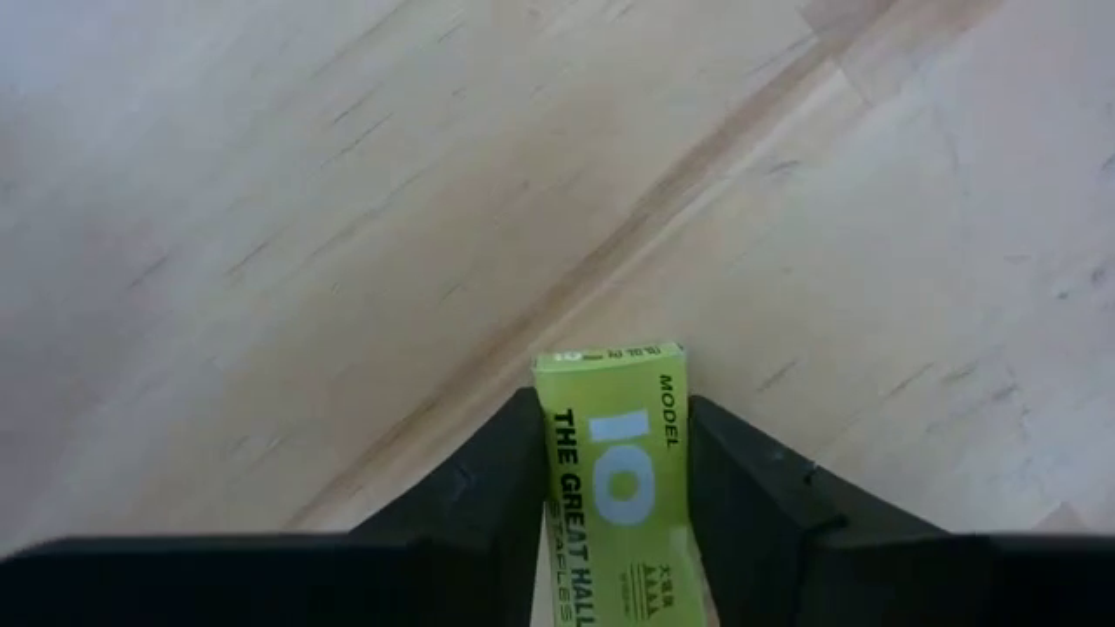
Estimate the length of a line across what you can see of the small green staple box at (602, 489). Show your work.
Actual span: about 2.1 cm
Endpoints: (549, 494), (685, 483)
Span in the image = sqrt((685 - 549)^2 + (494 - 483)^2) = 136 px
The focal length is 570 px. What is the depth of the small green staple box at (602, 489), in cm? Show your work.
Depth = focal length * actual span / span in the image = 570 * 2.1 / 136 = 8.8 cm
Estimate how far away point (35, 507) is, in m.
0.094
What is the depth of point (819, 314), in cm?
9.2
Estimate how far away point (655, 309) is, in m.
0.091
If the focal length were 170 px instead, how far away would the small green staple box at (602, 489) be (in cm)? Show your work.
Depth = focal length * actual span / span in the image = 170 * 2.1 / 136 = 2.6 cm
